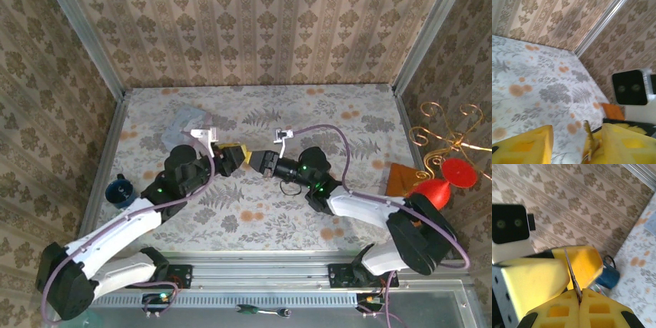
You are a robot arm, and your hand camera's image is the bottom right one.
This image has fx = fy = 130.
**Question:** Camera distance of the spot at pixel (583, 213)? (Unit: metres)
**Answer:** 0.668 metres

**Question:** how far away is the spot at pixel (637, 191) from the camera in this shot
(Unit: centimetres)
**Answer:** 68.9 centimetres

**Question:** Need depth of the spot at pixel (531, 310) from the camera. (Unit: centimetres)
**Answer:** 6.6 centimetres

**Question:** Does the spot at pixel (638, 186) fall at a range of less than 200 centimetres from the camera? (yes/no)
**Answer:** Yes

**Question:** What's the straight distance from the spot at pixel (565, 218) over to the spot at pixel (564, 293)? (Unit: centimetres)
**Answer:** 60.2 centimetres

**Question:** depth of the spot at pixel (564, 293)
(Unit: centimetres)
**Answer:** 8.3 centimetres

